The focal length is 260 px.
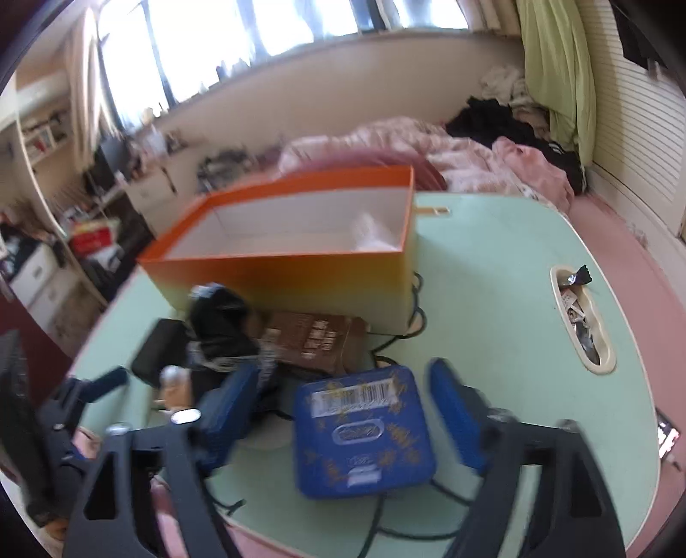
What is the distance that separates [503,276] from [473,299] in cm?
3.9

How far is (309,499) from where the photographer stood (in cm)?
11.4

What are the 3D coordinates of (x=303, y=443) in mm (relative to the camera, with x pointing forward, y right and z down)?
(103, -17, 64)

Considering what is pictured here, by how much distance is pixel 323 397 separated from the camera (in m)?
0.117

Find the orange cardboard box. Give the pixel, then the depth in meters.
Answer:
(300, 275), 0.152 meters

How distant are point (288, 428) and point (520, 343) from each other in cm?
15.9

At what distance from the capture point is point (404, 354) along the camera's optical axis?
167 millimetres

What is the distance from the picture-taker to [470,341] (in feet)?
0.518

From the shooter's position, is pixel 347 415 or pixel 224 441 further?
pixel 347 415

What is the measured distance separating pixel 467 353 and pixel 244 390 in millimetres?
133

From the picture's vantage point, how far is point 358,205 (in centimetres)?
25.3

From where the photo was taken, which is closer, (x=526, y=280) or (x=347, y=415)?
(x=347, y=415)

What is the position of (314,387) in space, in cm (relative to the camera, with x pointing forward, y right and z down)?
(12.2, -1.3, 4.3)

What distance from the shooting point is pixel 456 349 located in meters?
0.157

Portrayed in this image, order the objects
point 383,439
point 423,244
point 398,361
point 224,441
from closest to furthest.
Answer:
point 224,441
point 383,439
point 398,361
point 423,244

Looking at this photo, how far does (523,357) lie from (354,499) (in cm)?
13.1

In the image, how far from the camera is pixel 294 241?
0.288m

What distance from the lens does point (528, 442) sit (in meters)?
0.054
